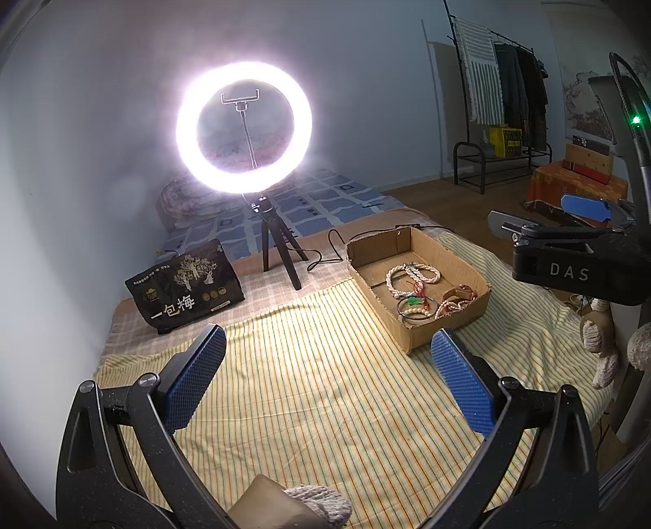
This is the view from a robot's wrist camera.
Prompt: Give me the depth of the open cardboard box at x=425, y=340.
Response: 31.8 centimetres.

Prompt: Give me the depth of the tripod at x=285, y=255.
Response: 52.8 centimetres.

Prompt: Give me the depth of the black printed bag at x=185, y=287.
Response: 45.9 centimetres.

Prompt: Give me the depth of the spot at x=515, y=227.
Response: 12.1 centimetres.

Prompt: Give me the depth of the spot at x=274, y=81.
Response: 36.8 centimetres.

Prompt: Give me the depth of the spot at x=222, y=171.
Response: 41.8 centimetres.

